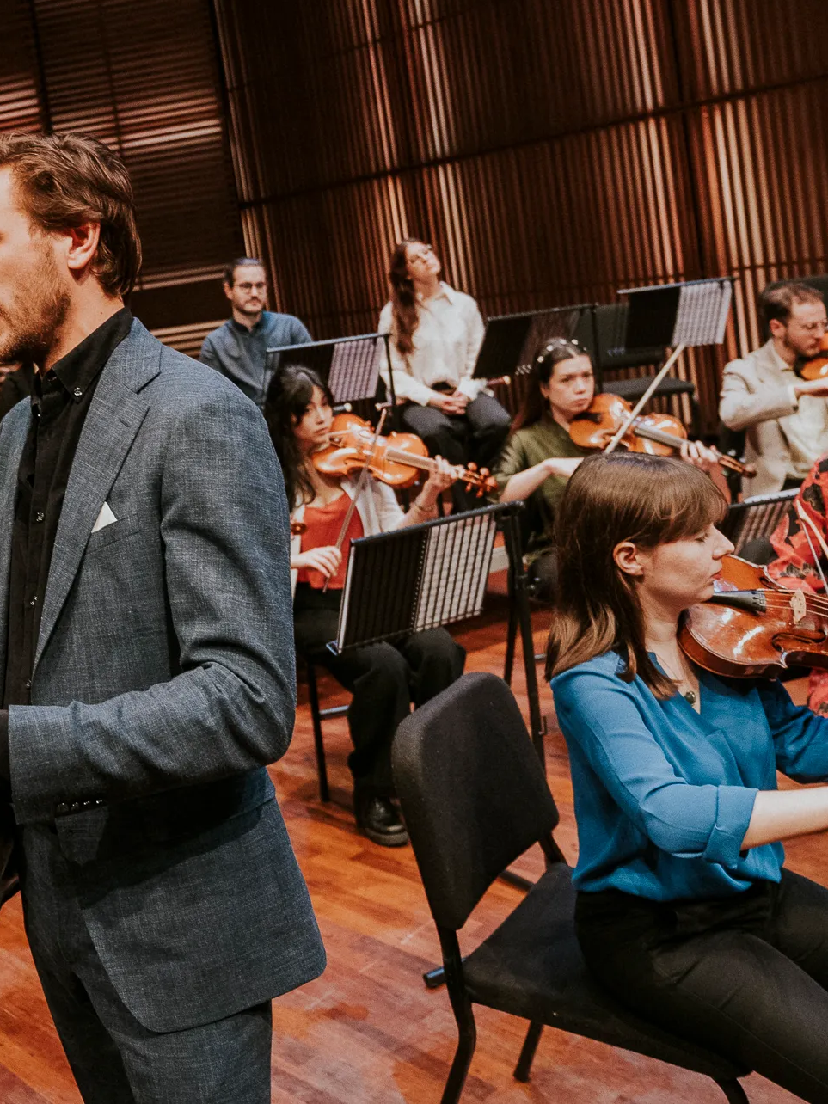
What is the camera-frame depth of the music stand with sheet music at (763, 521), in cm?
356.1
